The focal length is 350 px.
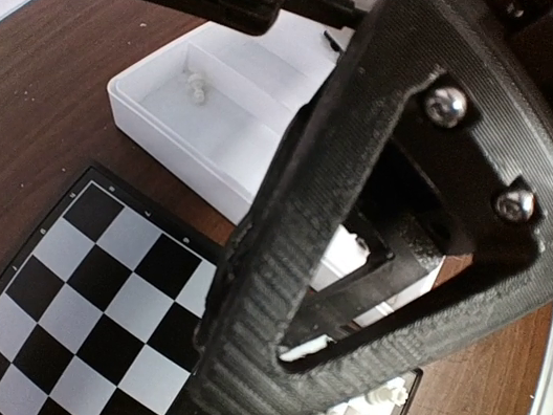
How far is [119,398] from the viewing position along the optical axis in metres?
0.167

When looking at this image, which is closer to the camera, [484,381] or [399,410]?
[399,410]

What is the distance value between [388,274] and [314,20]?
76mm

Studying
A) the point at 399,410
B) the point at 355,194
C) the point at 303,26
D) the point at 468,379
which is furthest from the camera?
the point at 303,26

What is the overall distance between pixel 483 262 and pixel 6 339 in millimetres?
239

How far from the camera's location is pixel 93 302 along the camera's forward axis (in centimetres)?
18.7

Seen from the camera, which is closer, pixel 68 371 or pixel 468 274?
pixel 468 274

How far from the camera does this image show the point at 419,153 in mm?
60

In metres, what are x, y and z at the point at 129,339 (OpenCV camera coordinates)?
(-0.086, 0.076, 0.184)

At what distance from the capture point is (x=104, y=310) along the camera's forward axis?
0.187 m

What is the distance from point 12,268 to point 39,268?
21 mm

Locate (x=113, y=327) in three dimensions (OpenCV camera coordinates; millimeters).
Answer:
(-96, 69, 184)

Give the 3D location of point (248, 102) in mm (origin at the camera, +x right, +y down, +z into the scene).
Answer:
(-23, -88, 287)

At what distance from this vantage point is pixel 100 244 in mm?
203

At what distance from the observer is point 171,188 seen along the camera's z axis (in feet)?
0.814

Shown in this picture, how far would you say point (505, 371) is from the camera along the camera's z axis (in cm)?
25.2

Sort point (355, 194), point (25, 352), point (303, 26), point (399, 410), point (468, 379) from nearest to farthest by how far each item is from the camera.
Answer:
1. point (355, 194)
2. point (25, 352)
3. point (399, 410)
4. point (468, 379)
5. point (303, 26)

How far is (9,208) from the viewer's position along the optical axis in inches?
8.26

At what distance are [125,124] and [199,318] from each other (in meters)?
0.152

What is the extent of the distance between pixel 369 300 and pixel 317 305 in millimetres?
16

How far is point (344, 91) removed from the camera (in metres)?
0.050

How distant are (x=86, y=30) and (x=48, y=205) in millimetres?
201

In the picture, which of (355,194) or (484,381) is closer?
(355,194)
